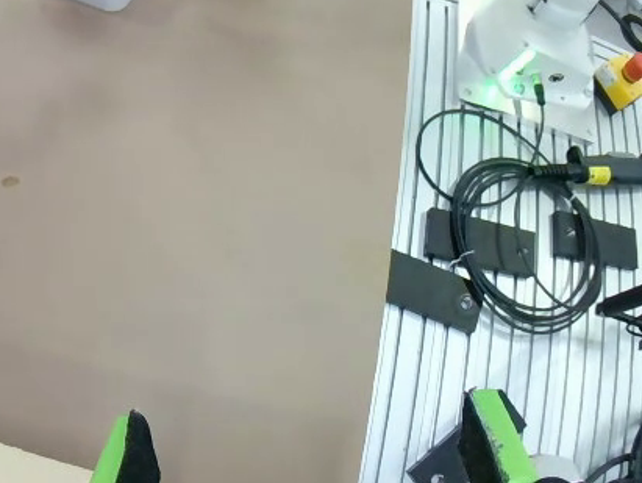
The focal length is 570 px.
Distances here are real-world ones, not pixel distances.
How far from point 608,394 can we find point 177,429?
57.5 cm

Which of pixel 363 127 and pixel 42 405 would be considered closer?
pixel 42 405

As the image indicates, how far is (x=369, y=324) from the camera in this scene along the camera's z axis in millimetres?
497

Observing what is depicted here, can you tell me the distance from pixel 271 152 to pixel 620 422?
1.945 ft

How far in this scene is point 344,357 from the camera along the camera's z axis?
48.4 centimetres

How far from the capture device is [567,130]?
77.7 cm

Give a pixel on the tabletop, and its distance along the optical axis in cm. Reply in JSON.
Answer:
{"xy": [164, 185], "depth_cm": 49.4}

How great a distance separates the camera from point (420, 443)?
2.048ft

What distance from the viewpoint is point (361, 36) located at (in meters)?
0.586

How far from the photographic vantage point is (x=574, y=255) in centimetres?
72.2

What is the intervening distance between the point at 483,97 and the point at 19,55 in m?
0.603

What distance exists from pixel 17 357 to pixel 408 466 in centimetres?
43.6

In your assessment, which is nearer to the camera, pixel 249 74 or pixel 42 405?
pixel 42 405

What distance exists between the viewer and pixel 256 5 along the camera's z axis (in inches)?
22.51

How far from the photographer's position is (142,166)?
49.5cm

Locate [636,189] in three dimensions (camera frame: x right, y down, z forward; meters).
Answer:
(0.491, -0.081, 0.784)

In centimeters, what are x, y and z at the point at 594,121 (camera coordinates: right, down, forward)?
(42.8, -18.7, 80.0)

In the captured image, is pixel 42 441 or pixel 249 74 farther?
pixel 249 74
